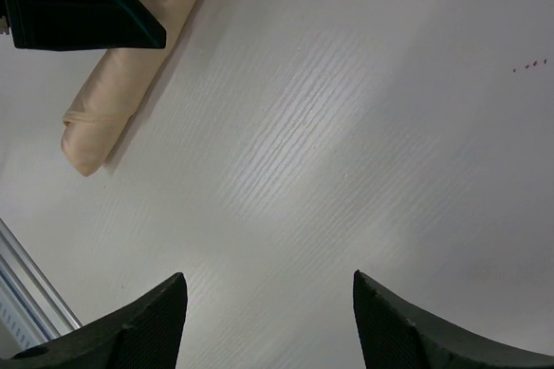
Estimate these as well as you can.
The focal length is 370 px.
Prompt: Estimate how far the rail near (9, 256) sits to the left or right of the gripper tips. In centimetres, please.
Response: Roughly 31.9 cm left for the rail near (9, 256).

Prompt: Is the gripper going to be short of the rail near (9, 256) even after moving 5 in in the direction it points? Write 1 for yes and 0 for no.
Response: 1

